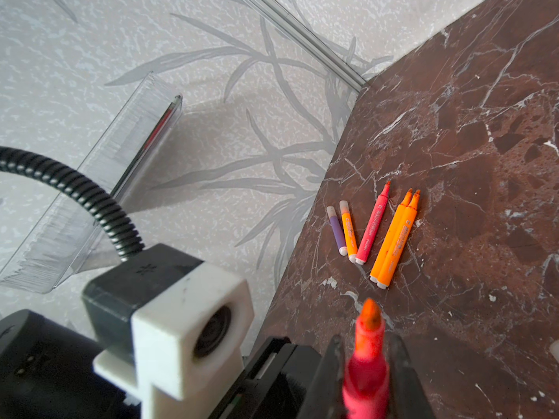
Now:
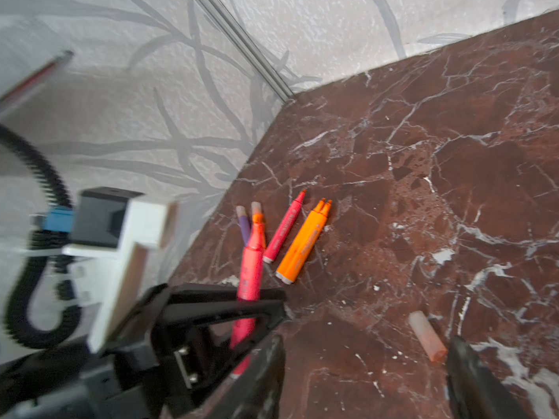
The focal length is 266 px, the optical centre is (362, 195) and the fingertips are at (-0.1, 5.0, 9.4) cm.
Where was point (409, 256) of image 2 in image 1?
[537, 254]
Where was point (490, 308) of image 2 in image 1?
out of view
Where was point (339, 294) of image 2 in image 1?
[443, 303]
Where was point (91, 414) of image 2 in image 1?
out of view
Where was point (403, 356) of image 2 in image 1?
[547, 399]
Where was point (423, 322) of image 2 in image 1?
out of view
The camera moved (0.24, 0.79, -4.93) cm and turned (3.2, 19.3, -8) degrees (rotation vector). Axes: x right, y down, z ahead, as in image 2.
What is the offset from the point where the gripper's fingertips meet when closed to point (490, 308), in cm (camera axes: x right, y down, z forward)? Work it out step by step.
Match in image 1: out of view, so can't triangulate
Depth ≈ 22.2 cm
Right of the camera ≈ 10.7 cm
Down from the camera ≈ 8.9 cm
Offset = (right, down, depth) − fingertips = (10.7, 8.9, 22.2) − (-0.1, 5.0, 9.4) = (10.8, 3.9, 12.8) cm
Between the fingers? no
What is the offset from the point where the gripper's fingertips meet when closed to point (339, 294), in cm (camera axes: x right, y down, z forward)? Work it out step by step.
Match in image 1: (443, 303)
Lens distortion: small
With the camera's turn undone = (443, 303) rotated by (-3.2, -19.3, 8) degrees = (336, 321)
Parallax in y = 321 − 294 = 27 px
Pixels from centre = 321 − 195 = 126 px
Depth = (focal length × move down − pixels from centre × move ahead) / parallax = (266 × 0.79 − 126 × (-4.93)) / 27 = (210.14 − (-621.18)) / 27 = 831.32 / 27 = 30.8 cm
Right of the camera ≈ -2.7 cm
Down from the camera ≈ 10.7 cm
Offset = (right, down, depth) − fingertips = (-2.7, 10.7, 30.8) − (-0.1, 5.0, 9.4) = (-2.6, 5.7, 21.4) cm
Between the fingers? no
